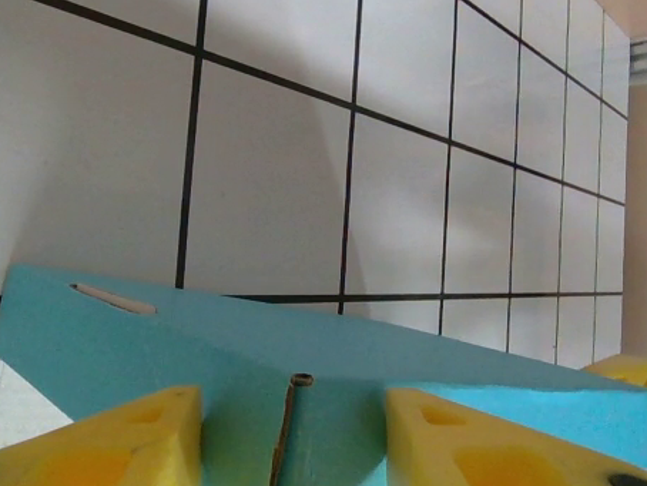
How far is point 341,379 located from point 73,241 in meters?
0.135

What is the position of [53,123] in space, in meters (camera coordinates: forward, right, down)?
(0.180, -0.090, -0.040)

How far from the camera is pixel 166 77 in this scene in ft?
0.692

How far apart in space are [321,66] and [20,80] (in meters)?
0.147

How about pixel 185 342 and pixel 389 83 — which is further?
pixel 389 83

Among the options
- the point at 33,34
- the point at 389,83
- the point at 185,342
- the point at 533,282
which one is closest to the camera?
the point at 185,342

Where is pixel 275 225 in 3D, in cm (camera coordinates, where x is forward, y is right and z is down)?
(25.8, -2.2, -0.8)

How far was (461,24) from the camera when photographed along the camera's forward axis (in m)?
0.377

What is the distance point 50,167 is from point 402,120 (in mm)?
209

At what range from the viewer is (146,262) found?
0.686 feet

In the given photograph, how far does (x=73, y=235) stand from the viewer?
7.38 inches

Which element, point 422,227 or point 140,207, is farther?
point 422,227

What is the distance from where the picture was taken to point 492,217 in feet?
1.377

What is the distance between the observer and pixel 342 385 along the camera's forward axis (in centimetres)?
8.7

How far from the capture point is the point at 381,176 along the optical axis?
317mm

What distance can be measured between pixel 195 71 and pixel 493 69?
0.879 feet

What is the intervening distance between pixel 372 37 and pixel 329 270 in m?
0.130

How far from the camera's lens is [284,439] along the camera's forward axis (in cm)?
8.2

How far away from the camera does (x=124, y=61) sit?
0.649 feet

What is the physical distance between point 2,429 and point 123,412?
0.405 feet

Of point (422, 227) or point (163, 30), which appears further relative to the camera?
point (422, 227)

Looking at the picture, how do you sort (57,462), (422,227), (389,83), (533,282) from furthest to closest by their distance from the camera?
(533,282) > (422,227) > (389,83) > (57,462)

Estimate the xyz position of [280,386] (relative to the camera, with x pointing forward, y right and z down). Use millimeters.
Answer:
(84, -6, 21)
